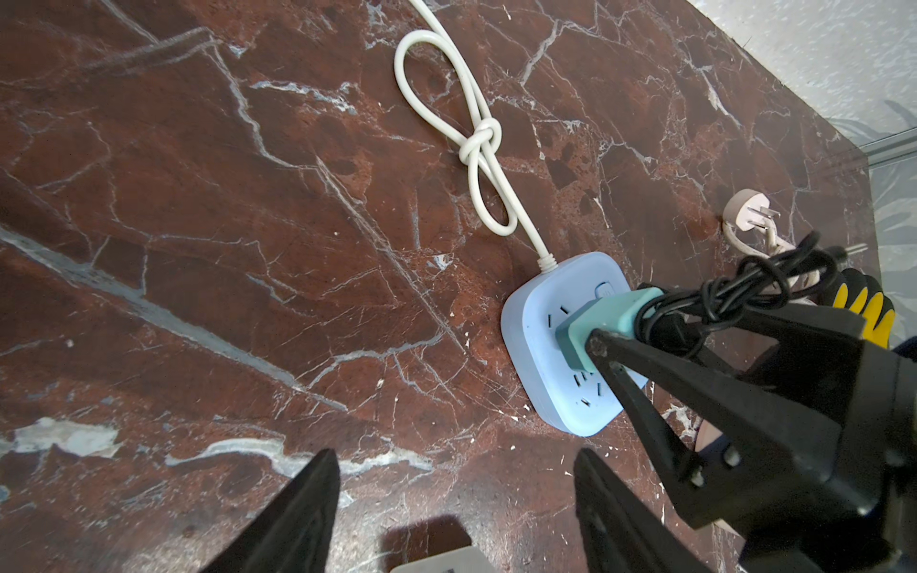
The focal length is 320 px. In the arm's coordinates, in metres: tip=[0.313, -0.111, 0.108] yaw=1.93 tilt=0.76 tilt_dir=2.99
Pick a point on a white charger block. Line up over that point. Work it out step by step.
White charger block: pixel (571, 397)
Going straight down, the gripper lands at: (384, 410)
Offset right in the picture ≈ 0.107 m
Offset up in the picture ≈ 0.005 m
Picture right, in the arm's axes = (cos(yaw), sin(yaw)) = (cos(1.93), sin(1.93)) = (-0.352, 0.936)
Picture up, in the arm's axes = (-sin(yaw), cos(yaw)) = (-0.936, -0.352)
Move = offset right · picture right + offset up · picture up = 0.107 · (-0.352, 0.936) + 0.005 · (-0.936, -0.352) = (-0.042, 0.098) m
Target = tip + move = (0.313, -0.111) + (-0.042, 0.098) = (0.271, -0.013) m
Length of the move = √((-0.042)² + 0.098²) = 0.107 m
Lined up before the move (within 0.02 m)? 0.107 ≥ 0.02, so no
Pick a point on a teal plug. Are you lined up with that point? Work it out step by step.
Teal plug: pixel (609, 313)
Going straight down, the gripper lands at: (384, 410)
Offset right in the picture ≈ 0.093 m
Offset up in the picture ≈ 0.048 m
Picture right, in the arm's axes = (cos(yaw), sin(yaw)) = (cos(1.93), sin(1.93)) = (-0.352, 0.936)
Picture up, in the arm's axes = (-sin(yaw), cos(yaw)) = (-0.936, -0.352)
Move = offset right · picture right + offset up · picture up = 0.093 · (-0.352, 0.936) + 0.048 · (-0.936, -0.352) = (-0.078, 0.070) m
Target = tip + move = (0.313, -0.111) + (-0.078, 0.070) = (0.235, -0.041) m
Length of the move = √((-0.078)² + 0.070²) = 0.105 m
Lined up (within 0.02 m)? 0.105 ≥ 0.02, so no
